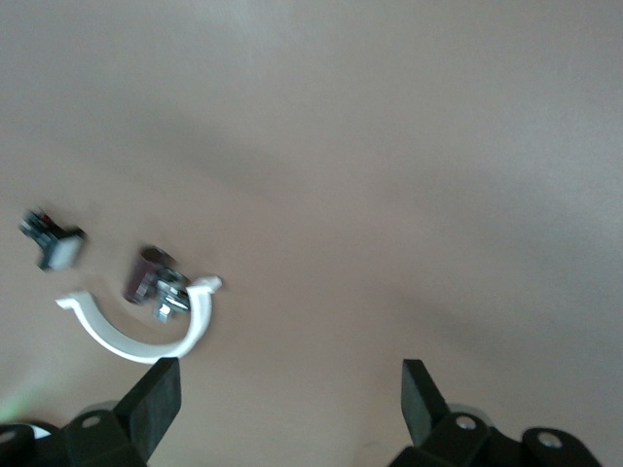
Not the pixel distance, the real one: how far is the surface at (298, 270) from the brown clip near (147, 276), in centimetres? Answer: Estimated: 16.0 cm.
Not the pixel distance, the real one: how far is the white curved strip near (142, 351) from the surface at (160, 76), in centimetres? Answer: Estimated: 31.1 cm.
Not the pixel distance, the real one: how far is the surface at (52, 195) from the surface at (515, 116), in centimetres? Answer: Estimated: 47.1 cm.
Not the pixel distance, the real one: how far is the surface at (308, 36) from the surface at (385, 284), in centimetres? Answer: Estimated: 24.0 cm.
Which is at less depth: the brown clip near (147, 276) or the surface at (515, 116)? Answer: It's the surface at (515, 116).
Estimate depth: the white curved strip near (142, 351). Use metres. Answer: Close to 0.450 m.
